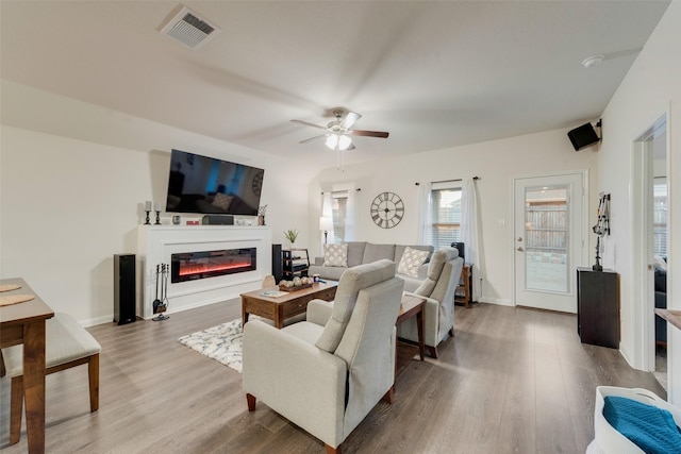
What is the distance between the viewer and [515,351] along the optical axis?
282 centimetres

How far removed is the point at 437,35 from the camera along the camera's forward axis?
2.04 meters

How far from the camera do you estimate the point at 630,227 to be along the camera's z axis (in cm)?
254

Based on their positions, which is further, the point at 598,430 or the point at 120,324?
the point at 120,324

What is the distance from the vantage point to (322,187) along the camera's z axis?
6645mm

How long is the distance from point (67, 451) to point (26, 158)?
3.17 meters

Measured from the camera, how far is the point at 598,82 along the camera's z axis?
273 cm

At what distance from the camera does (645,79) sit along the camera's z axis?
2207 mm

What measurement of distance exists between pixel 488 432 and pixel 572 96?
3.36 meters

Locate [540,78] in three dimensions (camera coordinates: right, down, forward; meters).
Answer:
(1.88, -1.40, 2.63)

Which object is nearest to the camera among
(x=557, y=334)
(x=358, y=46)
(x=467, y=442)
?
(x=467, y=442)

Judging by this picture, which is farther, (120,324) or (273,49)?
(120,324)

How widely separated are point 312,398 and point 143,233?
355 cm

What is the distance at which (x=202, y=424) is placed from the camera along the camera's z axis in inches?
70.4

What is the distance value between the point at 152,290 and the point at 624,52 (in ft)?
18.4

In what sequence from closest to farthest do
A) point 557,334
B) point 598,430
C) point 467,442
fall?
1. point 598,430
2. point 467,442
3. point 557,334

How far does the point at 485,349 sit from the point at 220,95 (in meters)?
3.83

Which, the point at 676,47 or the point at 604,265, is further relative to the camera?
the point at 604,265

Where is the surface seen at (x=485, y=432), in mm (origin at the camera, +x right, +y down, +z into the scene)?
(894, 1264, 1720)

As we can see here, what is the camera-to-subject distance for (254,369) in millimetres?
1802

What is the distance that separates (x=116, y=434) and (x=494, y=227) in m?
4.97

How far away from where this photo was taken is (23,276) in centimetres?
306

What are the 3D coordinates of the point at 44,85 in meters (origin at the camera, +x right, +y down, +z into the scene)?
(-2.83, -1.35, 2.66)
